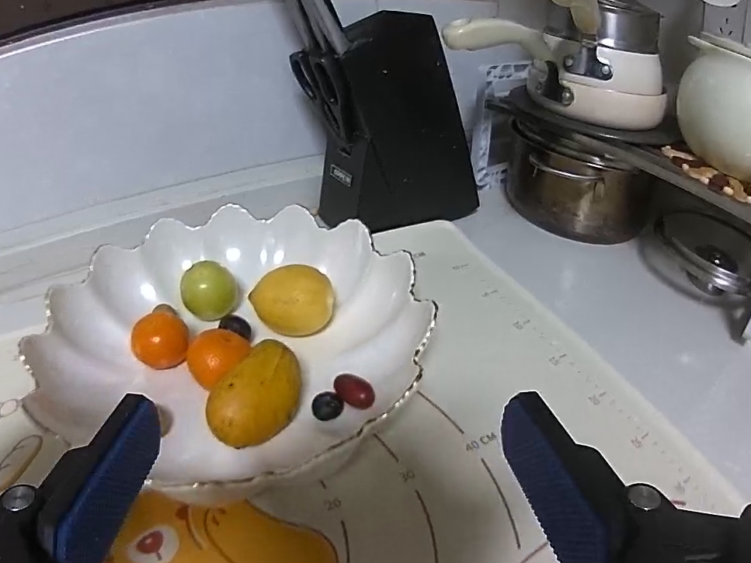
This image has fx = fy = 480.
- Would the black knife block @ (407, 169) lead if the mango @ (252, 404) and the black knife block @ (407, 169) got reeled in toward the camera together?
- no
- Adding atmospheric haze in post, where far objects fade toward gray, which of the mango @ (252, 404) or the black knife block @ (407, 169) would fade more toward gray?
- the black knife block
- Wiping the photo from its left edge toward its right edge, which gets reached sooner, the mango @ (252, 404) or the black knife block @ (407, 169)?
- the mango
